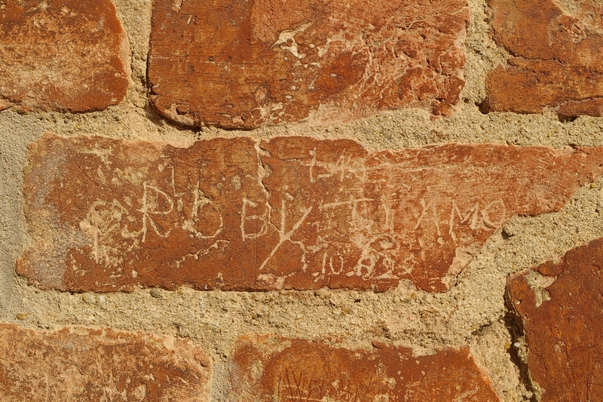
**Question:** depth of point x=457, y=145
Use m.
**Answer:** 0.301 m

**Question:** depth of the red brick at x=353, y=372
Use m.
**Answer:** 0.302 m

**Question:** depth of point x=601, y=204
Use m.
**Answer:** 0.304 m

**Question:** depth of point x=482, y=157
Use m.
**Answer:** 0.301 m

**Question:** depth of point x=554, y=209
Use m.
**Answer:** 0.302 m

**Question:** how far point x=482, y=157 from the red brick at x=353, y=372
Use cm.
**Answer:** 10.0 cm

